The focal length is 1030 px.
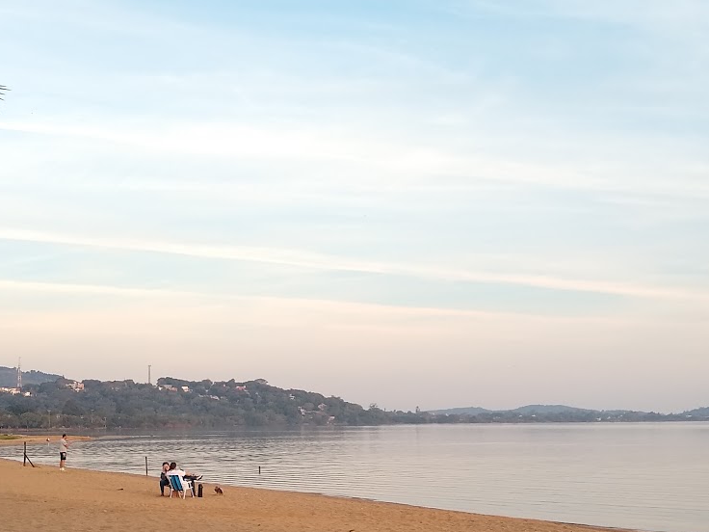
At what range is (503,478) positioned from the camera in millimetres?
40698

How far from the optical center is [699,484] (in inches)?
1421

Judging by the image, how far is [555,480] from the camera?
1554 inches

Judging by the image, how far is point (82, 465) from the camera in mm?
42946

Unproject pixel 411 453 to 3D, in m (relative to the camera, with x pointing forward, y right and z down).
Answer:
(69.33, 3.85, 12.68)

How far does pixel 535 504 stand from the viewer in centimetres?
2850

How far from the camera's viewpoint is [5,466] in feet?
116

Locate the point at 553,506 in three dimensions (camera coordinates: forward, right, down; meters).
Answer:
(27.88, 5.39, 6.53)

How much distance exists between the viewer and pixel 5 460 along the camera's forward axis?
4196 centimetres

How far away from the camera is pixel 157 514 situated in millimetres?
18398

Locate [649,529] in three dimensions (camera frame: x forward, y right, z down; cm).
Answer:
(2191, 628, 562)

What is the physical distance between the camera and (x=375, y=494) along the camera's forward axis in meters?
31.3

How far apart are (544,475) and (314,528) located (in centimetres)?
2726
